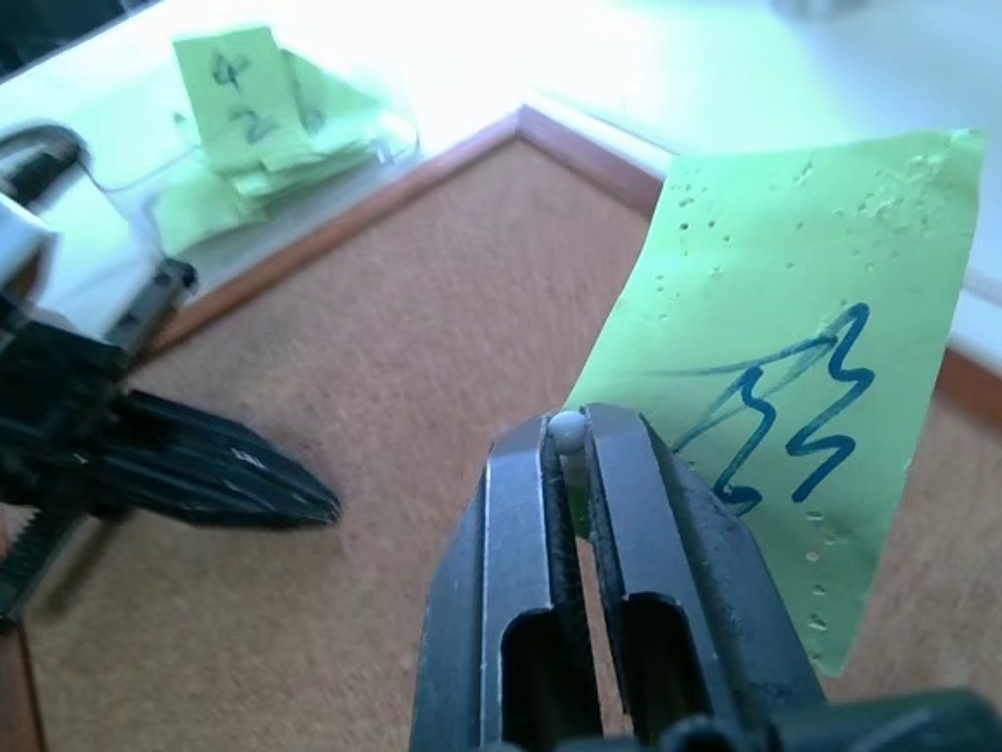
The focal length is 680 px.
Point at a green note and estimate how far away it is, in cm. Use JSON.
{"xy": [774, 336], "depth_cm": 10.7}
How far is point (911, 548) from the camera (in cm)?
17.4
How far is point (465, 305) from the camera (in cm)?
26.1
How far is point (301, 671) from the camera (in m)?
0.187
